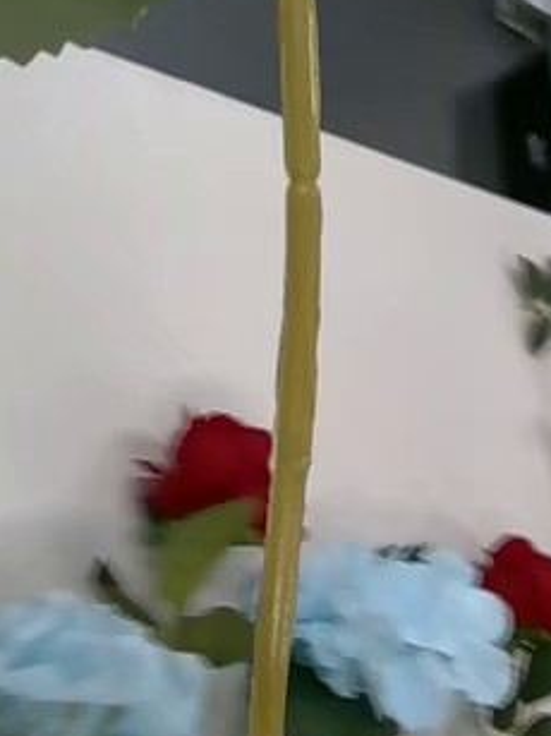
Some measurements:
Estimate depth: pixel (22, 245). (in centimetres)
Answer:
52.2 cm
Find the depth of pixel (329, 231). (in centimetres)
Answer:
70.3 cm
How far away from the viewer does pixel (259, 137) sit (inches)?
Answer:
26.9 in
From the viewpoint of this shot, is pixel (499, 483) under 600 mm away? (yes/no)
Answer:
no
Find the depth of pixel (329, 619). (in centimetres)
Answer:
50.8 cm
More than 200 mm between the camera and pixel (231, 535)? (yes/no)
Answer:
yes
